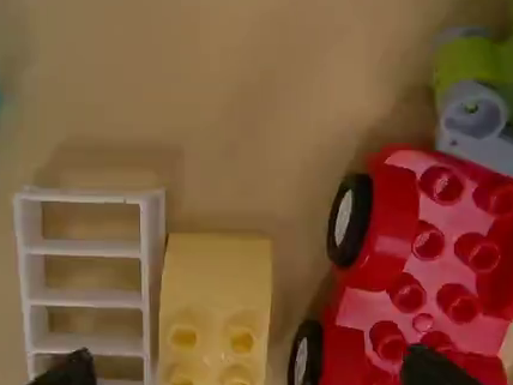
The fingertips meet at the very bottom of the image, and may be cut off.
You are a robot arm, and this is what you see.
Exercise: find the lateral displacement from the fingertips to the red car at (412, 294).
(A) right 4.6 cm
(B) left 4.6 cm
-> A
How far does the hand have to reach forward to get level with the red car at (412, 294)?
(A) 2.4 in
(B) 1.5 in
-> B
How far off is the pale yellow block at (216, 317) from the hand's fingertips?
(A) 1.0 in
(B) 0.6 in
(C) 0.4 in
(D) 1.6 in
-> D
